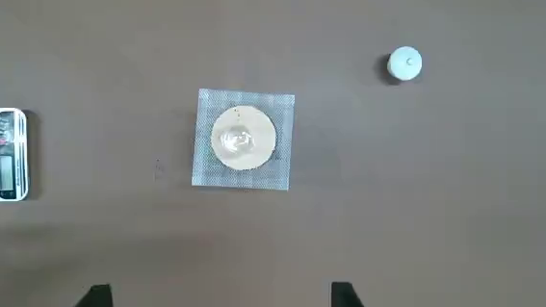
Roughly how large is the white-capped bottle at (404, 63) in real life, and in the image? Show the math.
Physical size ≈ 5.4 cm
Endpoints: (392, 76), (417, 51)
Apparent size = √((417 - 392)² + (76 - 51)²) = 35 px
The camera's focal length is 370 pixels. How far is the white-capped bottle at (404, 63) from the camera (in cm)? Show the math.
Depth = focal length · physical size / apparent size = 370 · 5.4 / 35 = 57.1 cm
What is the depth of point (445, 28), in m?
0.606
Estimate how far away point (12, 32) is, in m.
0.603
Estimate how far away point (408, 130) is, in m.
0.610
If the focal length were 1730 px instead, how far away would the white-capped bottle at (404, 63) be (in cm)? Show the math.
Depth = focal length · physical size / apparent size = 1730 · 5.4 / 35 = 266.9 cm
